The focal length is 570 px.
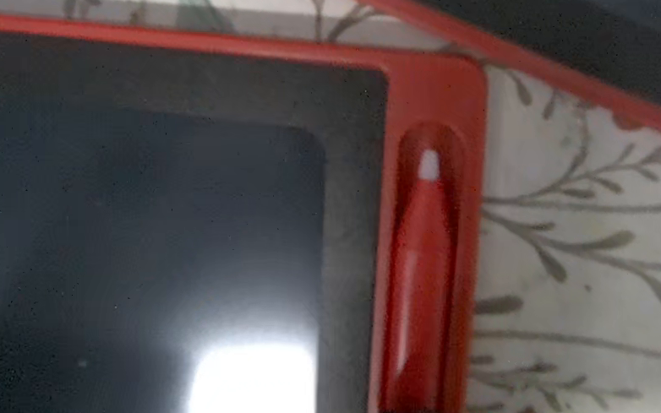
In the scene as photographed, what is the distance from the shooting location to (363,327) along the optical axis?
0.10 metres

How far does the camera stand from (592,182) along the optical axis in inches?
3.32

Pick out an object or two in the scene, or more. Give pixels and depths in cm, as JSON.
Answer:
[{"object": "stylus", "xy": [420, 273], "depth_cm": 9.2}]

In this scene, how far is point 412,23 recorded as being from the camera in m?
0.08

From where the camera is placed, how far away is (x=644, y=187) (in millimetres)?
83

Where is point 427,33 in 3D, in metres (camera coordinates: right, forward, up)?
(0.015, 0.082, 0.024)

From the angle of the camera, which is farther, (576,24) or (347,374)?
(347,374)

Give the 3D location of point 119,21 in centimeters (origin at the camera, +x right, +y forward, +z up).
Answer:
(-3.4, 9.6, 2.9)

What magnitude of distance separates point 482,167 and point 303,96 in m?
0.03

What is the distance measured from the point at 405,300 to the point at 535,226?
0.02 meters

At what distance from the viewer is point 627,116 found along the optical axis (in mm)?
77

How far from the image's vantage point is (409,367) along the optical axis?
9.8 centimetres

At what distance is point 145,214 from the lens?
0.10m

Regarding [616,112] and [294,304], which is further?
[294,304]

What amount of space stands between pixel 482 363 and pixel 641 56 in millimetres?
54

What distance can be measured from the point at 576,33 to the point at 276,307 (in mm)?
64

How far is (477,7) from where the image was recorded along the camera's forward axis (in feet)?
0.25
